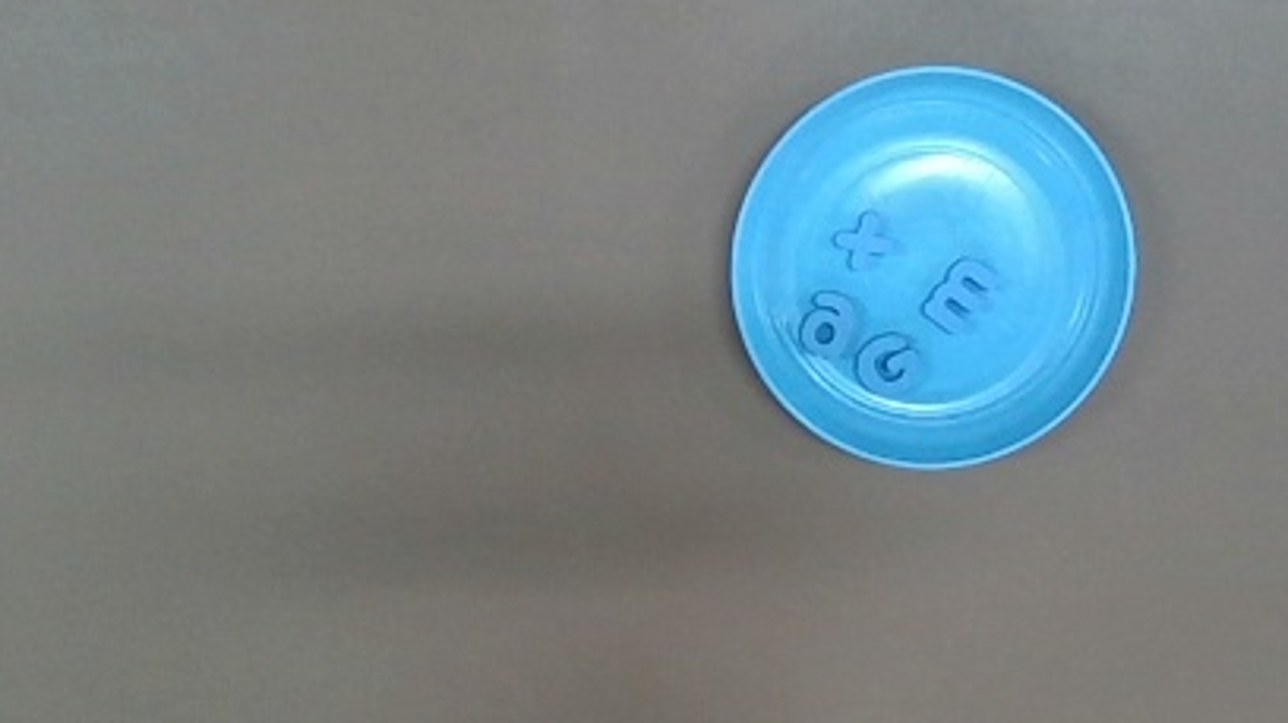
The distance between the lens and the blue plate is 610mm.
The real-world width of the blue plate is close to 196mm.
